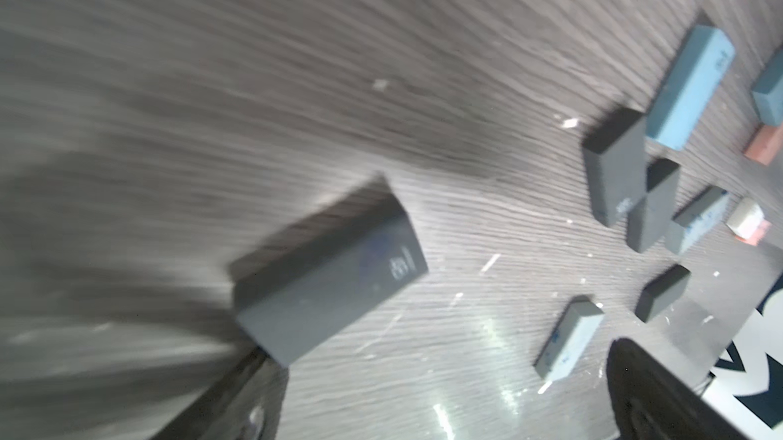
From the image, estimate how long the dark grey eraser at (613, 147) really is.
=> Maybe 1.8 inches.
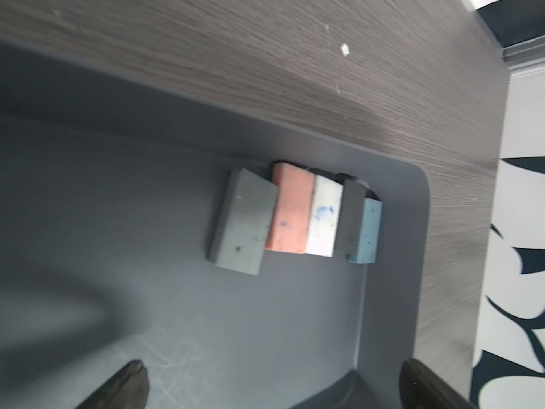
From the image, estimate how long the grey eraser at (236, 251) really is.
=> Maybe 1.7 inches.
